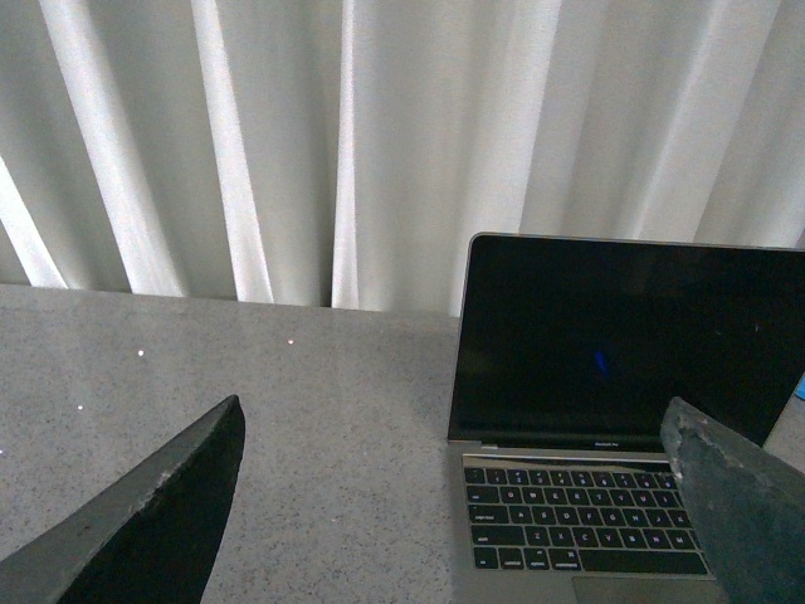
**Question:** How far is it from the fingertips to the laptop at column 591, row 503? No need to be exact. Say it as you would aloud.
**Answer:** Three hundred seventy-three millimetres

